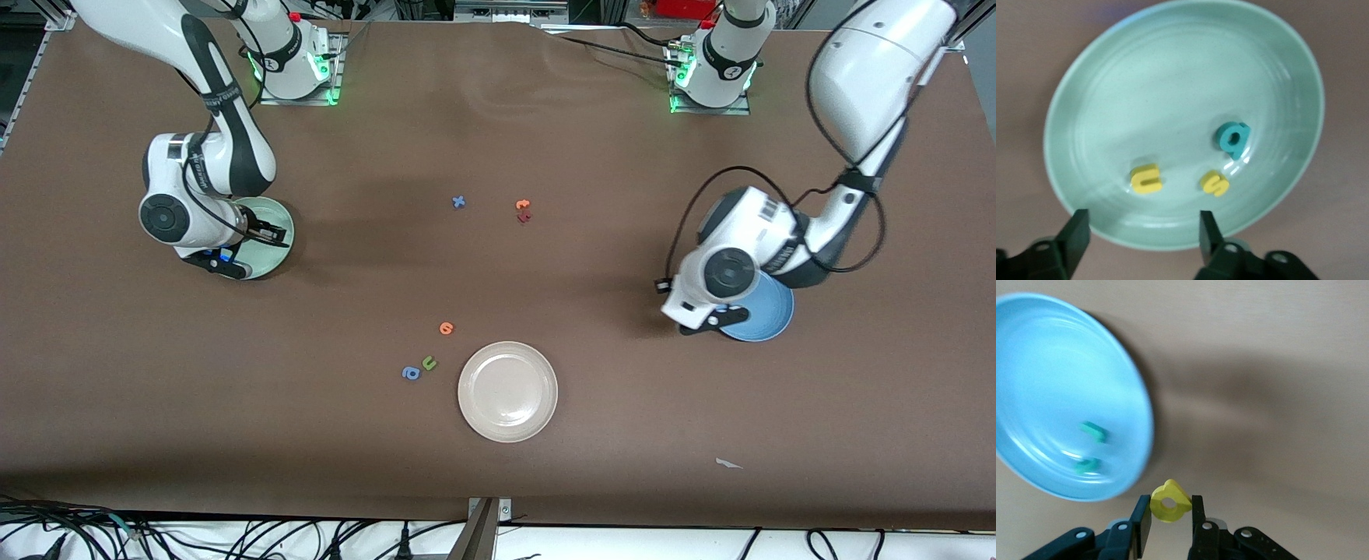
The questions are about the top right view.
Prompt: What lateral and vertical jog brings the TCP onto the line toward the green plate seen at (1278, 57)? In centimeters, please. Use a full sentence.
Response: To center the green plate seen at (1278, 57) on the tool axis, the gripper moves 9.0cm right and 10.7cm up.

Prompt: In the approach direction, what's the distance between the fingertips and the green plate seen at (1278, 57)? In centimeters, please. Use a full sentence.
Response: Along the tool axis, the green plate seen at (1278, 57) sits beyond the tool tip by 1.8cm.

